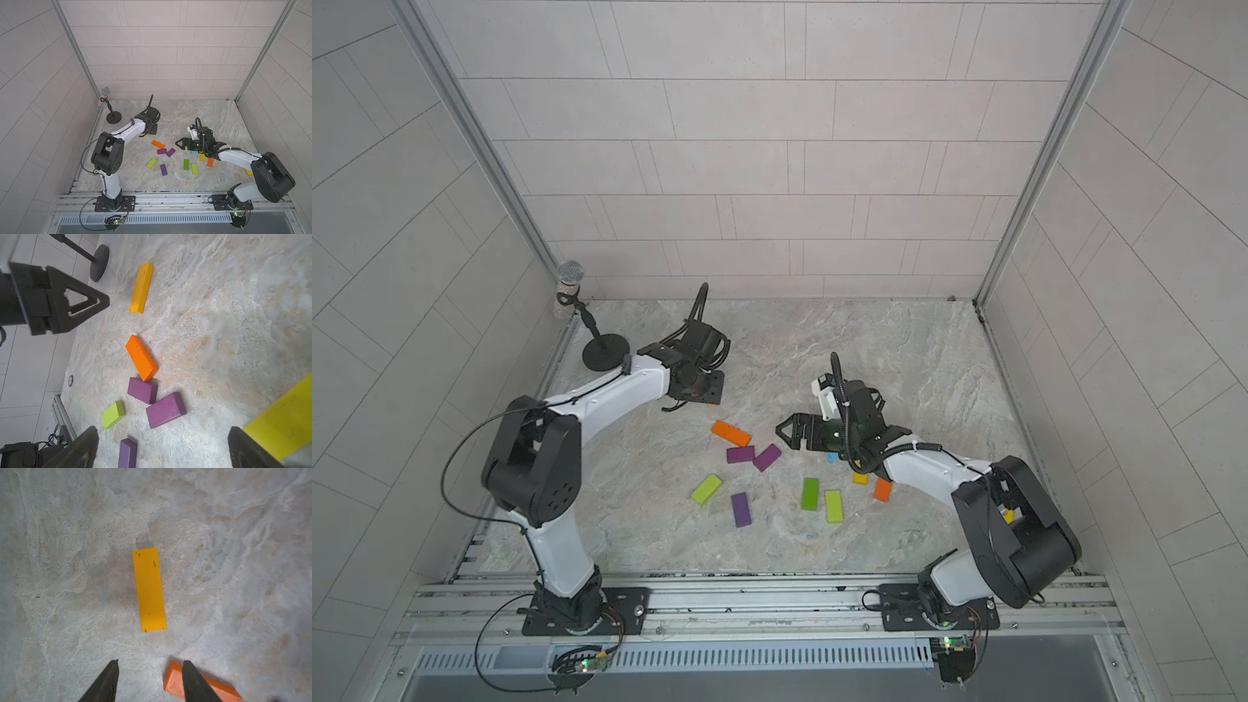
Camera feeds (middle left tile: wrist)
1. For a straight-on approach to the yellow block @ (305, 407), what lateral and vertical repositioning does the gripper need first?
Right: 10.6 cm, up: 1.0 cm
2. Which is nearer to the fingers' tips: the orange block @ (142, 358) or the lime block @ (113, 414)?
The orange block
3. How much further along its pointing direction must the tool tip go to reach the level of the yellow block @ (305, 407)?
1.2 cm
